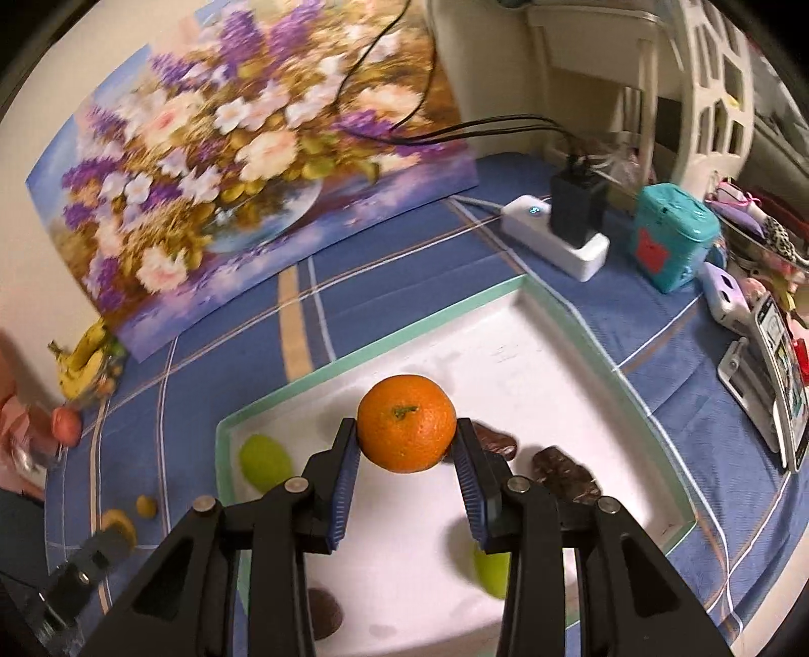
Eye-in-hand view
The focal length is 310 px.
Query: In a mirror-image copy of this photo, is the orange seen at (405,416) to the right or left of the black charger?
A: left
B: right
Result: B
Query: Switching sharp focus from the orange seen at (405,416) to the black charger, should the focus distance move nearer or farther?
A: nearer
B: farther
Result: B
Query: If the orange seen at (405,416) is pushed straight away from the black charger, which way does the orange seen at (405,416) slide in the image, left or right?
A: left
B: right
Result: A
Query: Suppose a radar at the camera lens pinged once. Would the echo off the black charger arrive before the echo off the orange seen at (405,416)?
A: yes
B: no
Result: B
